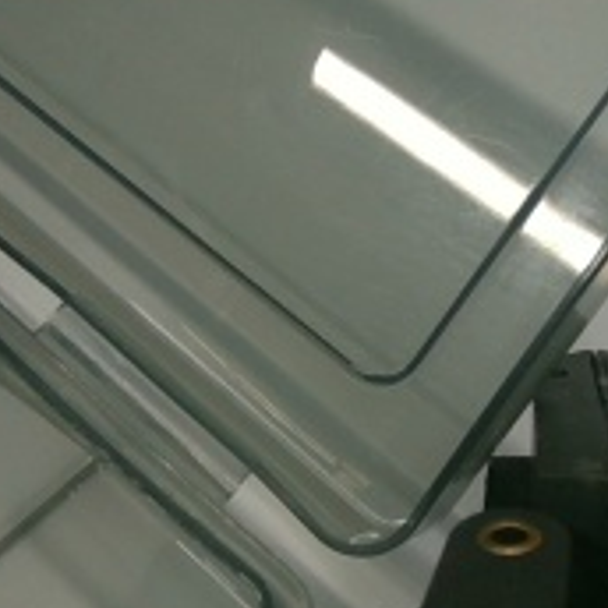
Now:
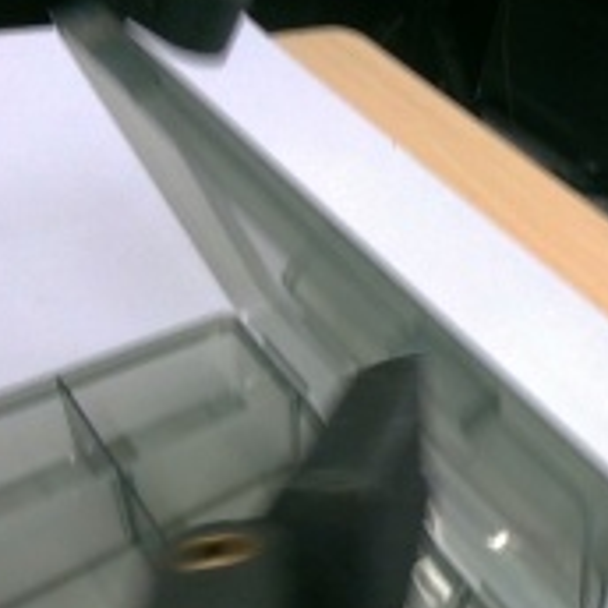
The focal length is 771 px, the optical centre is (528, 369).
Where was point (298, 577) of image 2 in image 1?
on the gripper
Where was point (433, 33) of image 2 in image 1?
out of view
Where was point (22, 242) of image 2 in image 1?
out of view
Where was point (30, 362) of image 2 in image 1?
out of view
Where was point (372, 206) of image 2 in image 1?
out of view
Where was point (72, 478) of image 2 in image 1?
out of view
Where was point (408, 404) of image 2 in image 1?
on the gripper
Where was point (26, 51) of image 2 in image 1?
out of view
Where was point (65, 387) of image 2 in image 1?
out of view
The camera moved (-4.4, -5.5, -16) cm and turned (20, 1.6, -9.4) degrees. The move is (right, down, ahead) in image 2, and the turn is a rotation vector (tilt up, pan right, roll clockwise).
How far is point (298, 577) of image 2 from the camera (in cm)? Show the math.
In image 1: it moves with the camera, so can't triangulate
Depth ≈ 6.8 cm
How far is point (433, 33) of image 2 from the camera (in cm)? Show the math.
In image 1: out of view, so can't triangulate
Depth ≈ 159.9 cm
